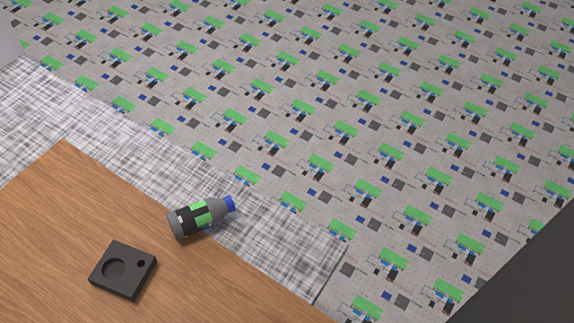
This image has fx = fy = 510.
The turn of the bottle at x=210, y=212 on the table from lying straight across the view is 27°.
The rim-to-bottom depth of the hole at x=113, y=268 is 13 millimeters.
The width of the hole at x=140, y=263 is 14 millimeters.
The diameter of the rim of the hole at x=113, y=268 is 39 millimeters.
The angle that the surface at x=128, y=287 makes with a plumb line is 90°.
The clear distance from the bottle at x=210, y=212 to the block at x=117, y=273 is 44 millimeters.
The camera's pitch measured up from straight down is 34°.
